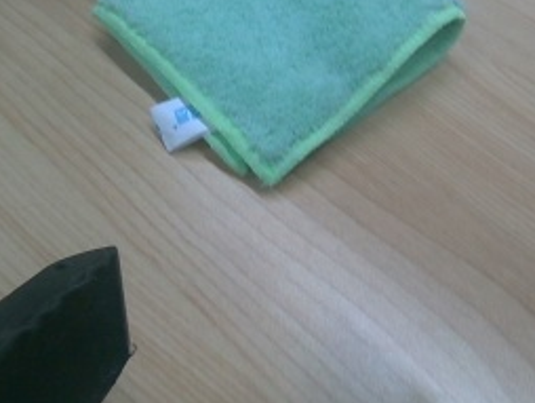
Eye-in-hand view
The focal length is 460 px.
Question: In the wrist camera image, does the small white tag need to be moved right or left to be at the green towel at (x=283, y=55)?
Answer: right

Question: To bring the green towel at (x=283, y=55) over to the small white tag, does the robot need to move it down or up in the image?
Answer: down

